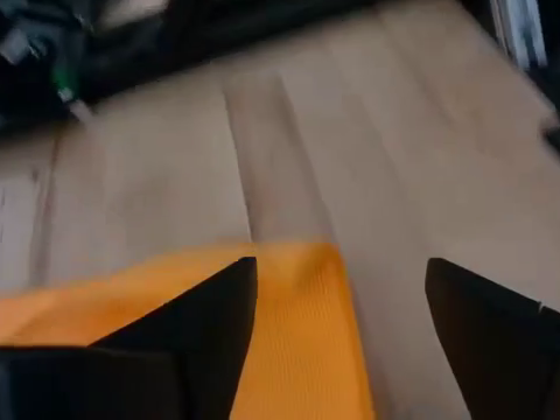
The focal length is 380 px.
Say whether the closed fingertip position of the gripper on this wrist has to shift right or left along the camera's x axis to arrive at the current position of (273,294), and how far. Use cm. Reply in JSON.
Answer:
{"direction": "left", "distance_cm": 2.3}

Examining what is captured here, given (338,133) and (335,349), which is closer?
(335,349)

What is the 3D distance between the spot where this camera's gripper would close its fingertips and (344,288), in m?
0.081

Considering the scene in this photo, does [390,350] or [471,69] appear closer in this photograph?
[390,350]

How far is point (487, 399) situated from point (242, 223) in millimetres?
167

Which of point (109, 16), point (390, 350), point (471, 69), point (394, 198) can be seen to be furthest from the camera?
point (109, 16)

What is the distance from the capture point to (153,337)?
0.064 m

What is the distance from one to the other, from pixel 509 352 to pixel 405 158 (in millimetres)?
166

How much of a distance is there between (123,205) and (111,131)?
0.076 metres

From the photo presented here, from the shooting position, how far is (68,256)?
245 mm

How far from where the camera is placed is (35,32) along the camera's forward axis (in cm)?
34.0

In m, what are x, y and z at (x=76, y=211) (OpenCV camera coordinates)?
(-0.134, 0.001, 0.264)

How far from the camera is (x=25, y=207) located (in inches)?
10.98

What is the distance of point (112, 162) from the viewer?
0.918ft

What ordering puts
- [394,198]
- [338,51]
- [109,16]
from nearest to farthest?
[394,198] → [338,51] → [109,16]

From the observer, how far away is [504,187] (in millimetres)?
193

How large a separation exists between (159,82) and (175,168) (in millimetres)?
98

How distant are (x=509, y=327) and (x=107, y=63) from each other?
33.6cm

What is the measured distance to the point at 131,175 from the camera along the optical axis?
269 mm

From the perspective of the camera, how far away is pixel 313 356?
0.173 metres

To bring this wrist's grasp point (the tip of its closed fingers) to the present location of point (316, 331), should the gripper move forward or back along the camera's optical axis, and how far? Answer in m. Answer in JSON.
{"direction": "forward", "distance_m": 0.070}

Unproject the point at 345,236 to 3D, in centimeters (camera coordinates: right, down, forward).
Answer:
(3.6, 1.4, 20.3)

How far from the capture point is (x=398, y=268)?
0.186 metres

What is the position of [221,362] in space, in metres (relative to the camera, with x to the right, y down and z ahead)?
(-0.012, 0.031, 0.078)

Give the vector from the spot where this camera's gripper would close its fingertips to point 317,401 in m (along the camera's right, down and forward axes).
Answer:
(-0.004, 0.064, 0.055)

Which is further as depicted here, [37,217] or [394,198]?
[37,217]

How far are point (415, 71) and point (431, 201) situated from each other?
0.105 meters
